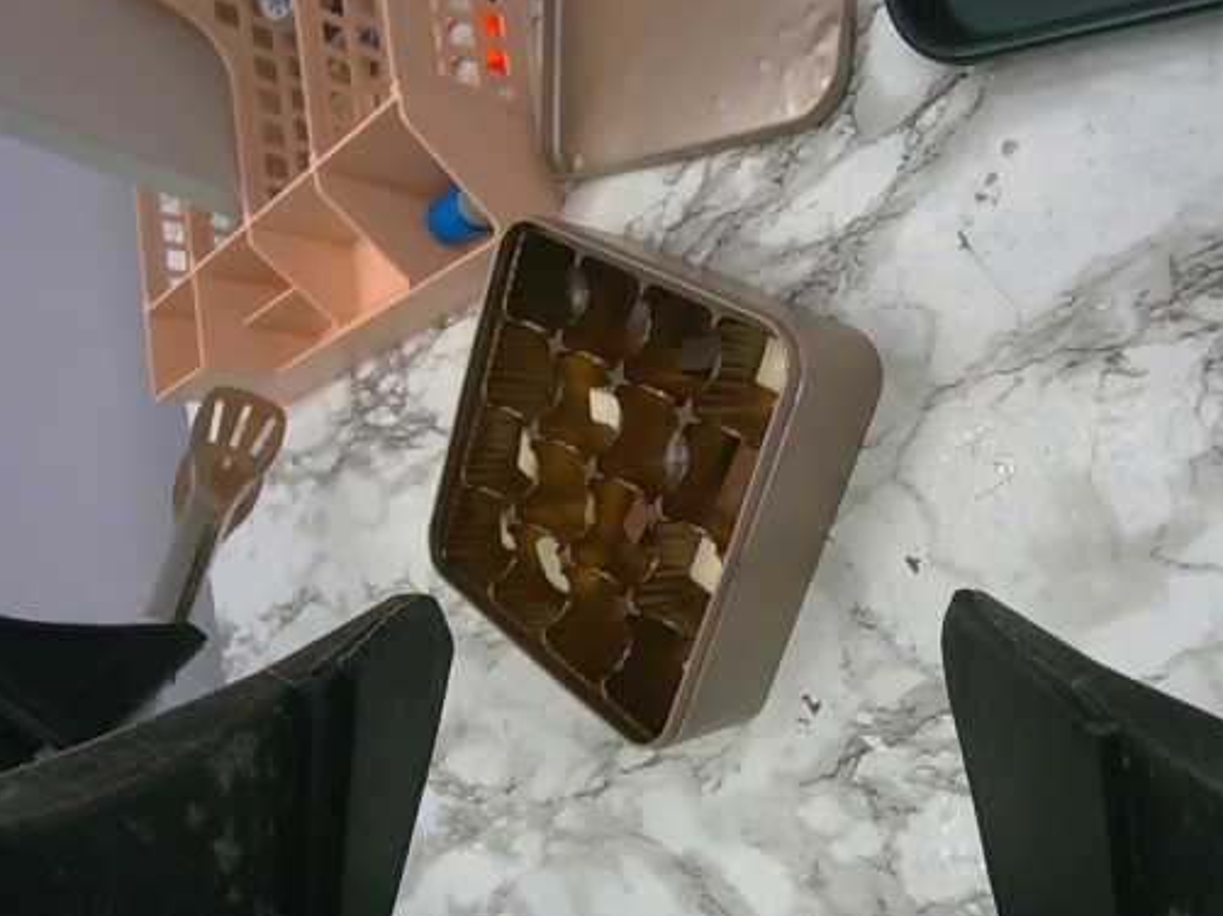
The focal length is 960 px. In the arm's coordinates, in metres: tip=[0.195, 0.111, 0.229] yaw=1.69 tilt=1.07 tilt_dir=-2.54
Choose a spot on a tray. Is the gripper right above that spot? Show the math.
Tray: at (659, 434)
Going straight down, the gripper lands at: (1146, 556)
Gap right in the picture ≈ -0.186 m
Gap up in the picture ≈ 0.052 m
Picture right, in the arm's axes = (cos(yaw), sin(yaw)) = (cos(1.69), sin(1.69)) = (-0.119, 0.993)
Picture up, in the arm's axes = (-sin(yaw), cos(yaw)) = (-0.993, -0.119)
Move = gap right × picture right + gap up × picture up = -0.186 × (-0.119, 0.993) + 0.052 × (-0.993, -0.119) = (-0.030, -0.191) m
Target = tip + move = (0.195, 0.111) + (-0.030, -0.191) = (0.165, -0.080) m
Length of the move = √((-0.030)² + (-0.191)²) = 0.193 m
Lined up (within 0.02 m)? 0.193 ≥ 0.02, so no
